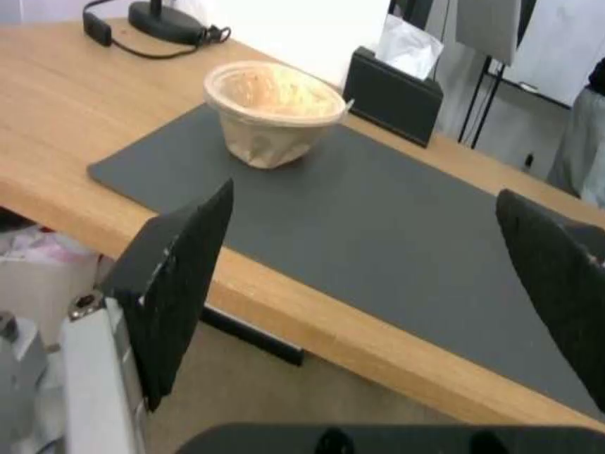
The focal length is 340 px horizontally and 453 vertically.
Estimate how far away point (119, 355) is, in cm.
7.1
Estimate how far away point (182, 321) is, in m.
0.096
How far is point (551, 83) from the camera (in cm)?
254.7
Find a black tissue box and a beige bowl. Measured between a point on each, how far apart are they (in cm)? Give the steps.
Black tissue box: at (395, 100), depth ≈ 70.7 cm
Beige bowl: at (273, 125), depth ≈ 36.7 cm
Offset in the image plane ≈ 21.1 cm
Depth offset = 70.7 - 36.7 = 34.0 cm
Total distance = sqrt(offset in the image plane^2 + depth offset^2) = sqrt(21.1^2 + 34.0^2) = 40.0 cm
